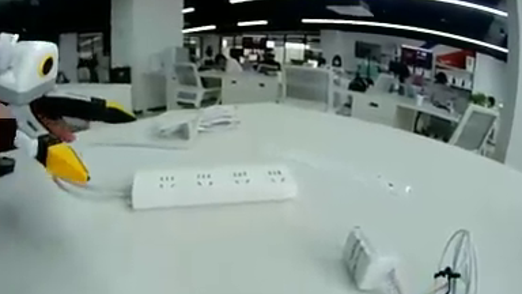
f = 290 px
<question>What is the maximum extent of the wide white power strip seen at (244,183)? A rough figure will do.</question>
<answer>That's around 20 centimetres.</answer>
